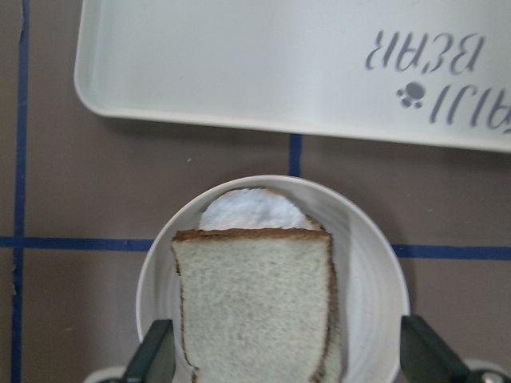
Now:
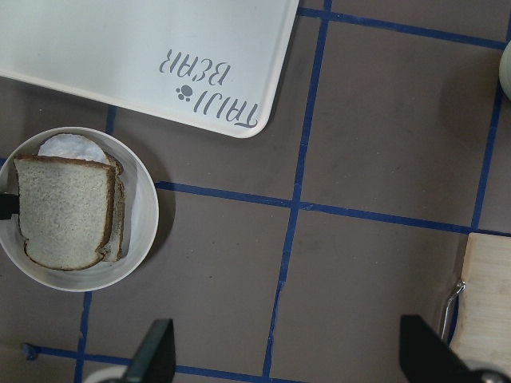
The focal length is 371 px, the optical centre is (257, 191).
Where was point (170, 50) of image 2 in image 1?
[380, 32]
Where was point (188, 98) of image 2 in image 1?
[418, 103]
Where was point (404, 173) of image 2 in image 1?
out of view
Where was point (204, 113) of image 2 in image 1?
[449, 123]
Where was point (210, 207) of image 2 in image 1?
[480, 278]
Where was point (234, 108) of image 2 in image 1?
[500, 105]
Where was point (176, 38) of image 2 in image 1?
[386, 12]
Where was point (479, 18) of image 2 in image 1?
out of view
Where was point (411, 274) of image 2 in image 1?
out of view
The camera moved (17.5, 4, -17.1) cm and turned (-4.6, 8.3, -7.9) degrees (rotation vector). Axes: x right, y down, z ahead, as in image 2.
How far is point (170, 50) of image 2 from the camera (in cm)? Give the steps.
Match in image 1: (380, 32)
Lens distortion: small
With the camera's turn undone = (380, 32) rotated by (4.6, -8.3, 7.9) degrees = (348, 18)
Shift in x = 348 - 170 = 178 px
Pixels from centre = 348 - 257 = 91 px
Depth = (focal length * move right - pixels from centre * move ahead) / shift = (371 * 17.5 - 91 * (-17.1)) / 178 = (6492.5 - (-1556.1)) / 178 = 8048.6 / 178 = 45.2 cm
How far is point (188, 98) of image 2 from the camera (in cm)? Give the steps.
Match in image 1: (418, 103)
Lens distortion: small
With the camera's turn undone = (418, 103) rotated by (4.6, -8.3, 7.9) degrees = (372, 95)
Shift in x = 372 - 188 = 184 px
Pixels from centre = 372 - 257 = 115 px
Depth = (focal length * move right - pixels from centre * move ahead) / shift = (371 * 17.5 - 115 * (-17.1)) / 184 = (6492.5 - (-1966.5)) / 184 = 8459 / 184 = 46.0 cm
